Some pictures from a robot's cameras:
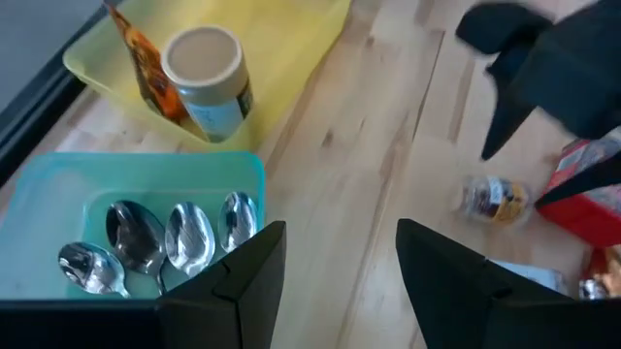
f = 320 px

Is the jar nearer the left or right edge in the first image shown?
left
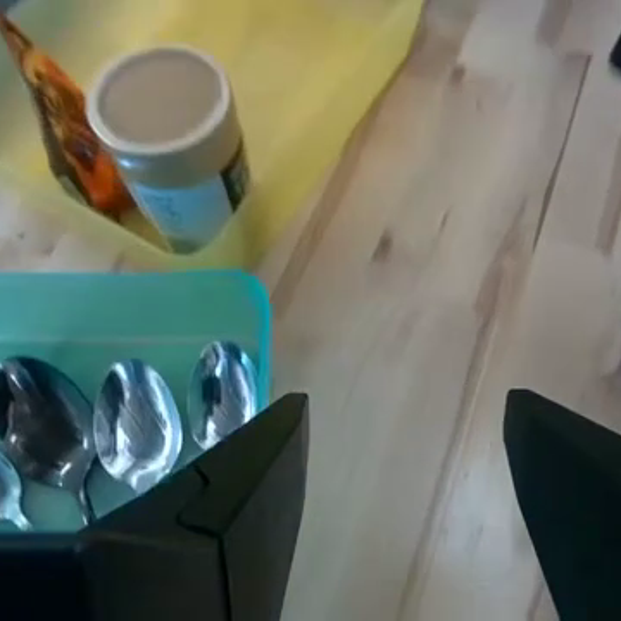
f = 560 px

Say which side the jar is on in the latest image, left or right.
left
